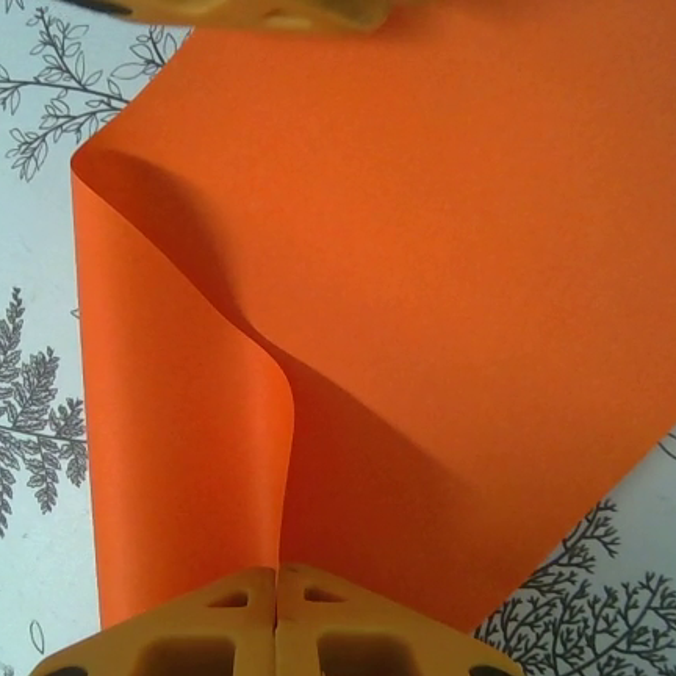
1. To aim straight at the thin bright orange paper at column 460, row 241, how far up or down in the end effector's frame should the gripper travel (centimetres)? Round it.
up: 5
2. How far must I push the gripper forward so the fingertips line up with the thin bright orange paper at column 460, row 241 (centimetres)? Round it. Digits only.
2
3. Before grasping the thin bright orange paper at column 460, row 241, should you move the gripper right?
yes
